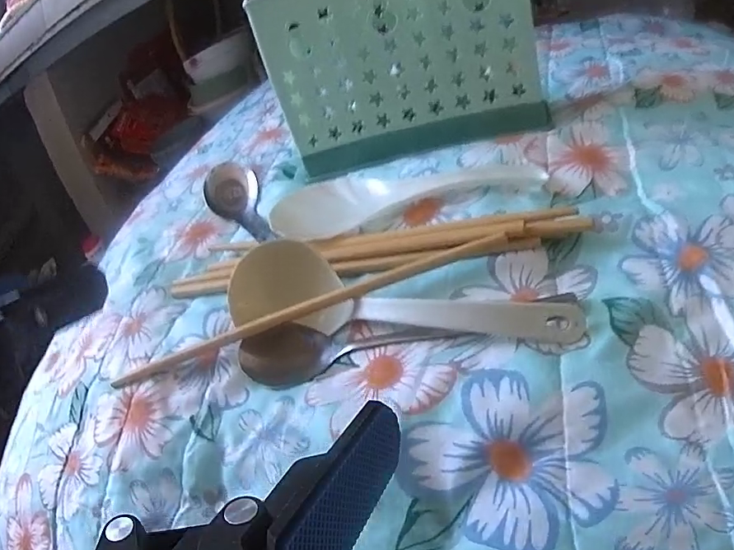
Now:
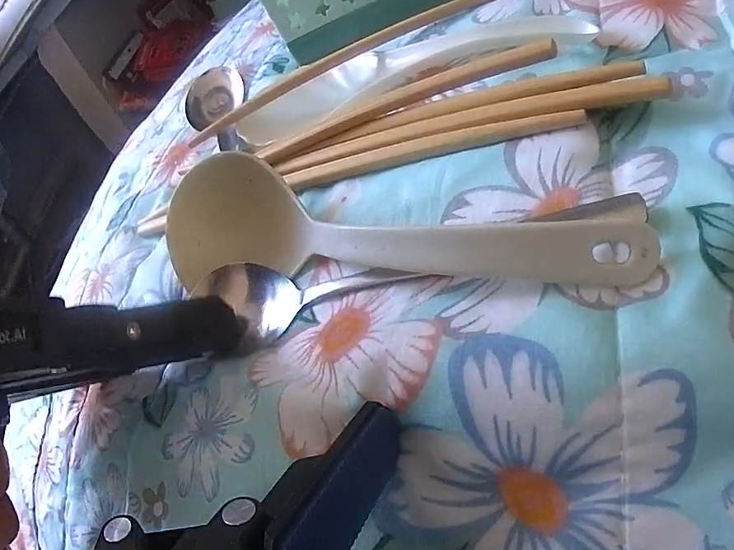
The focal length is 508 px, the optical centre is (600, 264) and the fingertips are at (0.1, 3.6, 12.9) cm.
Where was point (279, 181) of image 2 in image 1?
[325, 267]
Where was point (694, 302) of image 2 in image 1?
[605, 349]
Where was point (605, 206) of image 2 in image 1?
[553, 299]
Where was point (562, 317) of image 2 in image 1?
[528, 359]
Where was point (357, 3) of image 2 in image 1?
[364, 134]
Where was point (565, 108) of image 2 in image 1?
[526, 236]
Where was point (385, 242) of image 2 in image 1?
[411, 310]
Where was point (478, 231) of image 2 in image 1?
[474, 305]
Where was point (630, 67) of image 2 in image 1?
[568, 209]
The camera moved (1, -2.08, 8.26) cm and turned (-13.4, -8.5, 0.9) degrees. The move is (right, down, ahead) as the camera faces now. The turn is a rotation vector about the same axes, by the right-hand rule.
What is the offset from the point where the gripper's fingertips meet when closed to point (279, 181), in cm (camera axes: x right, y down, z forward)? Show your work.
Match in image 1: (325, 267)
Lens distortion: too large to triangulate
Depth ≈ 14.5 cm
Right of the camera ≈ -10.8 cm
Down from the camera ≈ -2.8 cm
From the fingertips = (right, down, depth) − fingertips = (-10.8, -2.8, 14.5) − (0.1, 3.6, 12.9) = (-10.9, -6.4, 1.6) cm
If I closed now, would that point be between the fingertips? no
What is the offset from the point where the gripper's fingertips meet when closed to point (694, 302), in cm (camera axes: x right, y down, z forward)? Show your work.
Match in image 1: (605, 349)
Lens distortion: small
With the camera's turn undone = (605, 349) rotated by (13.4, 8.5, -0.9) degrees = (681, 229)
Disparity in y = 229 − 302 = -73 px
Pixels from centre = 229 − 264 = -35 px
Depth = (focal length × move down − pixels from centre × move ahead) ÷ disparity = (508 × (-2.08) − (-35) × 8.26) ÷ (-73) = (-1056.64 − (-289.1)) ÷ (-73) = -767.54 ÷ (-73) = 10.5 cm
Right of the camera = (x − centre x) × depth ÷ focal length = (694 − 600) × 10.5 ÷ 508 = 1.9 cm
Down from the camera = (y − centre y) × depth ÷ focal length = (302 − 264) × 10.5 ÷ 508 = 0.8 cm
From the fingertips = (right, down, depth) − fingertips = (1.9, 0.8, 10.5) − (0.1, 3.6, 12.9) = (1.8, -2.8, -2.4) cm
If I closed now, would that point be between the fingertips? no
